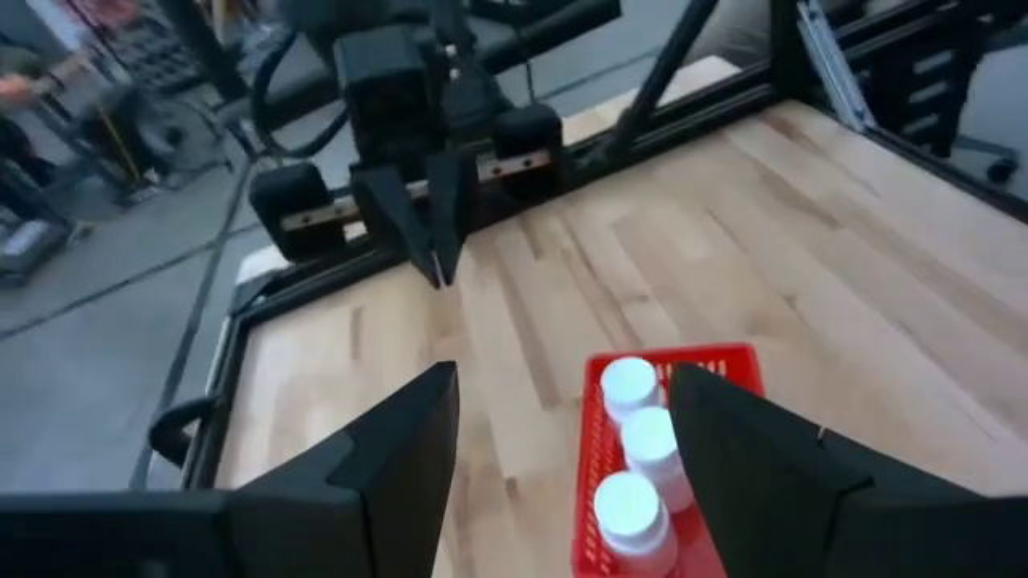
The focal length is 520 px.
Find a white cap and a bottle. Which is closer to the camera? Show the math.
White cap: pixel (630, 384), depth: about 33.3 cm
Bottle: pixel (633, 519), depth: about 27.4 cm
Comparison: 27.4 < 33.3
Closer: bottle
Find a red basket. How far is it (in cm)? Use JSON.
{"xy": [730, 360], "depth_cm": 35.1}
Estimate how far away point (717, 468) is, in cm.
8.6
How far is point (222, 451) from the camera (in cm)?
50.9
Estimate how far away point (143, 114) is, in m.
3.036
